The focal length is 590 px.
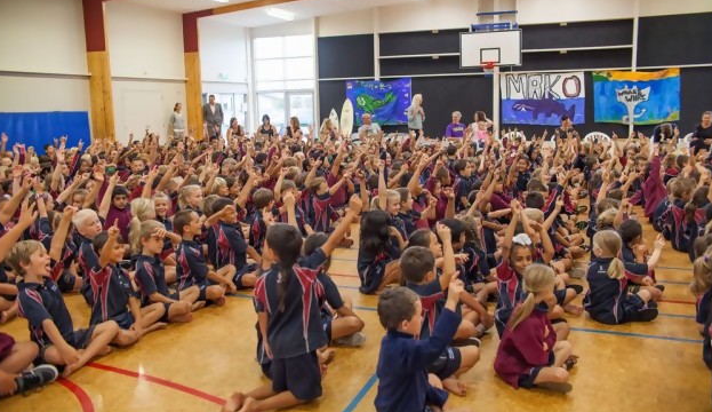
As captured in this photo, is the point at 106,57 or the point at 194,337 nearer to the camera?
the point at 194,337

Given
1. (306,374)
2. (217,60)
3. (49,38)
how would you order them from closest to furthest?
(306,374)
(49,38)
(217,60)

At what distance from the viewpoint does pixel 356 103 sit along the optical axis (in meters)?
18.3

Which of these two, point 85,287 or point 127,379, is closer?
point 127,379

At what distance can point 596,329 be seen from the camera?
4.44m

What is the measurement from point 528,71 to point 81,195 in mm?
13169

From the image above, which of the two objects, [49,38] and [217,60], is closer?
[49,38]

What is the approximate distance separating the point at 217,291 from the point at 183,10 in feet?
45.6

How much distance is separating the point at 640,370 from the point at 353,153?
6841 millimetres

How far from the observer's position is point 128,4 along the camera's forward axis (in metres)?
15.3

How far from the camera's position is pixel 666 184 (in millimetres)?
7741

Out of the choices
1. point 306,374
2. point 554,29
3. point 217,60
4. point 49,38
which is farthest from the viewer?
point 217,60

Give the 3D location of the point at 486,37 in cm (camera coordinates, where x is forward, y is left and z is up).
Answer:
(1550, -343, 443)

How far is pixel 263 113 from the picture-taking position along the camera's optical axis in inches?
815

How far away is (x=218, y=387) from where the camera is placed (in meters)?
3.67

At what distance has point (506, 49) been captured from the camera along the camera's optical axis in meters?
15.3

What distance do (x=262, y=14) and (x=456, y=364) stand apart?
1610 cm

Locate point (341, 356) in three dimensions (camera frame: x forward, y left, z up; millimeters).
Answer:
(4078, 103, -1037)

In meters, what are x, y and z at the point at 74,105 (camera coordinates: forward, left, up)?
(14.13, 6.73, 2.39)

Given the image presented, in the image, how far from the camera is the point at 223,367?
13.0 feet

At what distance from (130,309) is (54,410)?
1108 millimetres

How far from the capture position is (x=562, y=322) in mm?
4096

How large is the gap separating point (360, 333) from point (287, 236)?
152cm
